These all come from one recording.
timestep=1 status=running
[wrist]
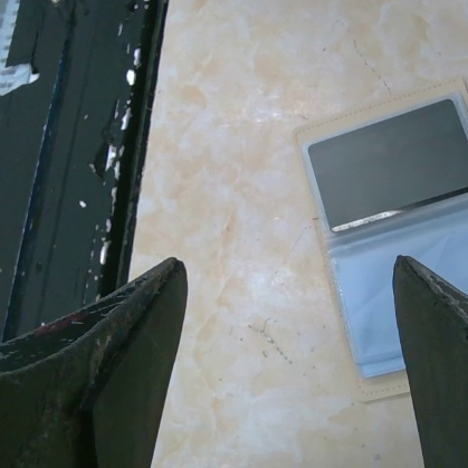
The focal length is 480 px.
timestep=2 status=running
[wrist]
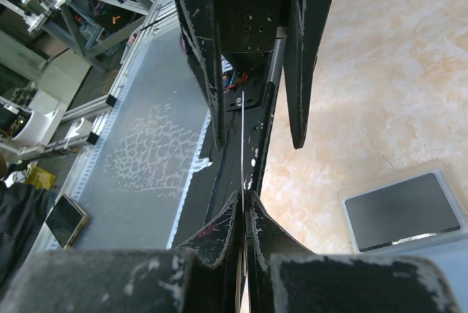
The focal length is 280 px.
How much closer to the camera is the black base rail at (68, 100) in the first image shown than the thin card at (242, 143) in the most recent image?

7.5 cm

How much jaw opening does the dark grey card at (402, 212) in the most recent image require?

5.0 cm

